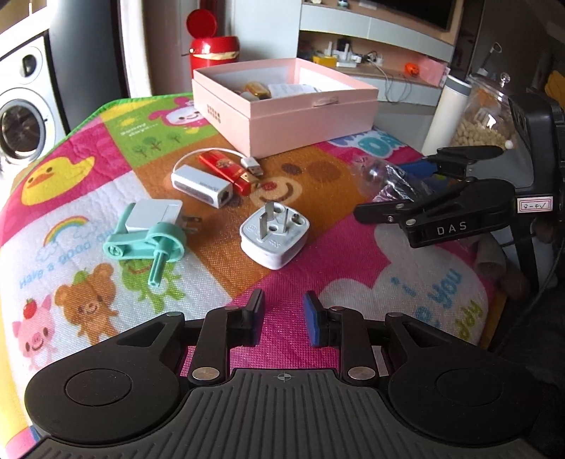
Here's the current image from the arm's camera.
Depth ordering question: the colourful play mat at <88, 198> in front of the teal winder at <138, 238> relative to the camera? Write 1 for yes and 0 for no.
0
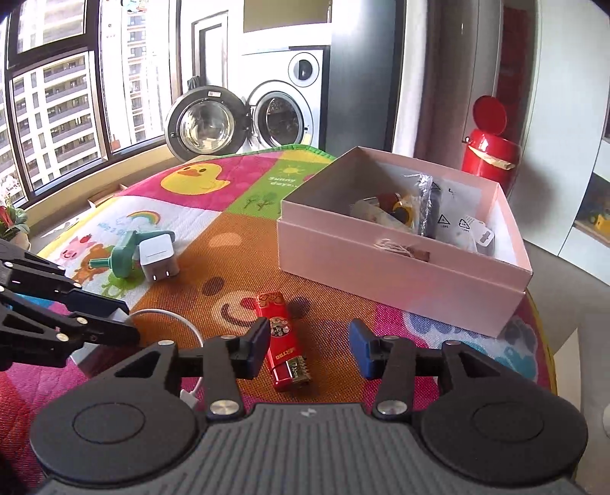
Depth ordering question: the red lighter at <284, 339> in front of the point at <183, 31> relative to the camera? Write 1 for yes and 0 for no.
1
